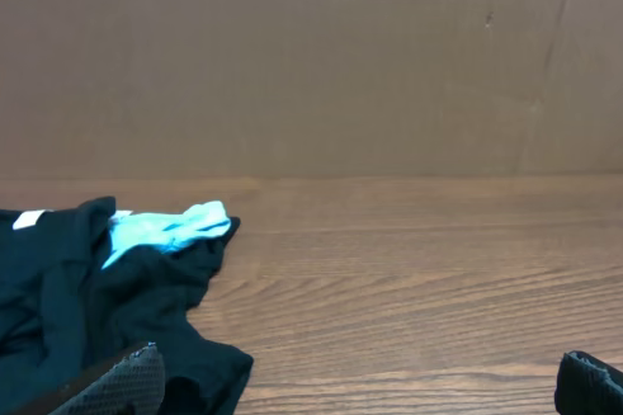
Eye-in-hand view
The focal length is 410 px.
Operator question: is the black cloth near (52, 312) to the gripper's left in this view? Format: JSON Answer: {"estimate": true}
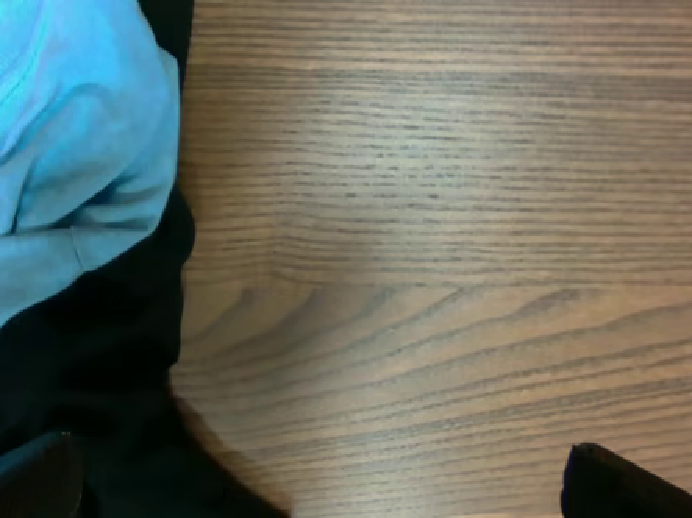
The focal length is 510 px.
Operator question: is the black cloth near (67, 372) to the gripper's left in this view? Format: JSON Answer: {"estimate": true}
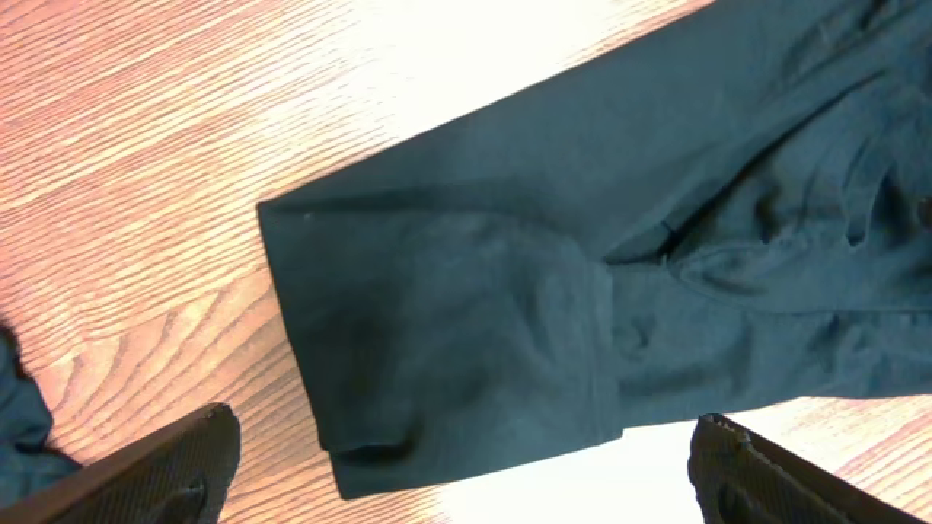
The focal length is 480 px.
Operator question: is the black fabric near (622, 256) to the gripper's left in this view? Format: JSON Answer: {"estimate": false}
